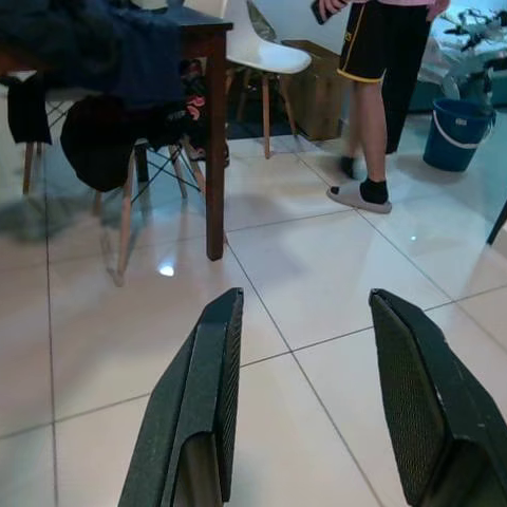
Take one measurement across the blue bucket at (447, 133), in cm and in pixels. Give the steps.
Physical span: about 22.0 cm
Endpoints: (429, 129), (482, 141)
Apparent span = sqrt((482 - 429)^2 + (141 - 129)^2) = 54 px
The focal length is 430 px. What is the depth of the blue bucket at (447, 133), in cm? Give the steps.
Depth = focal length * physical span / apparent span = 430 * 22.0 / 54 = 175.2 cm
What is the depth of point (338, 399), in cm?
91.4
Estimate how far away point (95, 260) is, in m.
1.204
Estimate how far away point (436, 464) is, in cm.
7.0
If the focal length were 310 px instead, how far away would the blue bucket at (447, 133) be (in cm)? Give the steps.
Depth = focal length * physical span / apparent span = 310 * 22.0 / 54 = 126.3 cm
